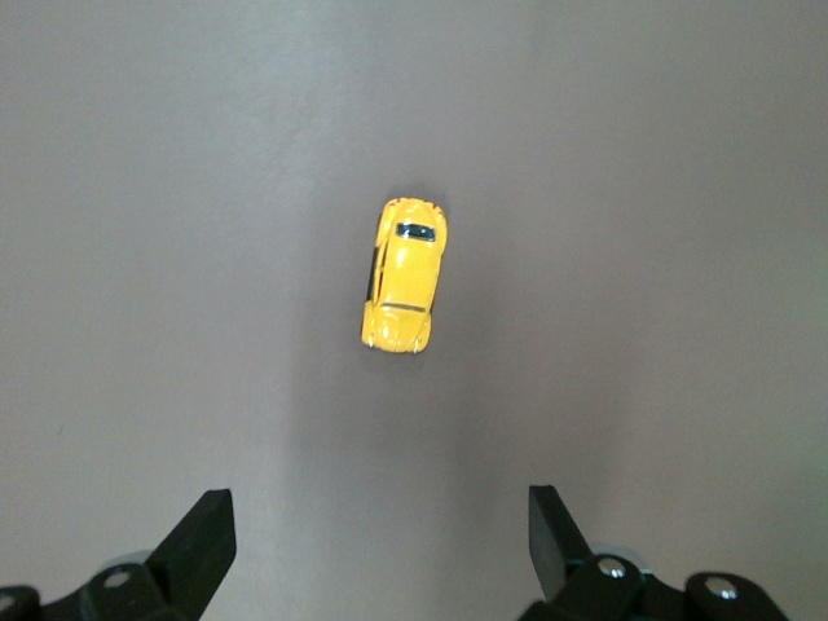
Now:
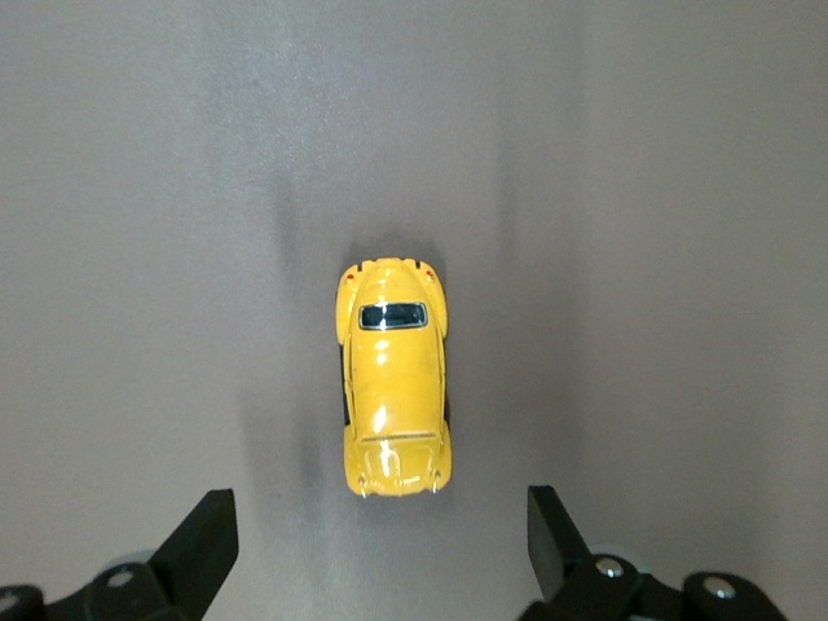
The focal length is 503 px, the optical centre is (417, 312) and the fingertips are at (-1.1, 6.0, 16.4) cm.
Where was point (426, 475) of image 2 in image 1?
[411, 341]
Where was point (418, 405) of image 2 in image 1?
[419, 288]
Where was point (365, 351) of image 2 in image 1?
[395, 249]
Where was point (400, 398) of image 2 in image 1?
[409, 281]
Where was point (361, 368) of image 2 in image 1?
[391, 258]
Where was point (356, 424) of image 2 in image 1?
[379, 294]
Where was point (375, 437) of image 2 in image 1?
[389, 303]
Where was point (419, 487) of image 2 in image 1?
[405, 348]
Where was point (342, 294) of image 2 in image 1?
[385, 214]
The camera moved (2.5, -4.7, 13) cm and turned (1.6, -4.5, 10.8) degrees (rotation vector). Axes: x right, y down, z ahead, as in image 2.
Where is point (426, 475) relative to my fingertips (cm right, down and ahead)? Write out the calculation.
Same point in image 1: (411, 341)
Lens distortion: small
With the camera's turn undone = (411, 341) rotated by (-1.6, 4.5, -10.8) degrees = (457, 352)
Shift in y = 352 - 475 = -123 px
Pixels from centre = 352 - 312 = 40 px
Depth = (focal length × move down - pixels from centre × move ahead) / shift = (503 × (-4.7) - 40 × 13) / (-123) = (-2364.1 - 520) / (-123) = -2884.1 / (-123) = 23.4 cm
Right of the camera = (x - centre x) × depth / focal length = (426 - 417) × 23.4 / 503 = 0.4 cm
Down from the camera = (y - centre y) × depth / focal length = (475 - 312) × 23.4 / 503 = 7.6 cm
Offset = (right, down, depth) - fingertips = (0.4, 7.6, 23.4) - (-1.1, 6.0, 16.4) = (1.5, 1.6, 7.0) cm
Would the fingertips close on that exact spot? no
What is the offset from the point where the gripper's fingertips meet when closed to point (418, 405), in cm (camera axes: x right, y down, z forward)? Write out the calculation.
Same point in image 1: (419, 288)
Lens distortion: small
With the camera's turn undone = (419, 288) rotated by (-1.6, 4.5, -10.8) degrees = (455, 298)
Shift in y = 298 - 405 = -107 px
Pixels from centre = 298 - 312 = -14 px
Depth = (focal length × move down - pixels from centre × move ahead) / shift = (503 × (-4.7) - (-14) × 13) / (-107) = (-2364.1 - (-182)) / (-107) = -2182.1 / (-107) = 20.4 cm
Right of the camera = (x - centre x) × depth / focal length = (418 - 417) × 20.4 / 503 = 0.0 cm
Down from the camera = (y - centre y) × depth / focal length = (405 - 312) × 20.4 / 503 = 3.8 cm
Offset = (right, down, depth) - fingertips = (0.0, 3.8, 20.4) - (-1.1, 6.0, 16.4) = (1.1, -2.2, 4.0) cm
Would the fingertips close on that exact spot? no
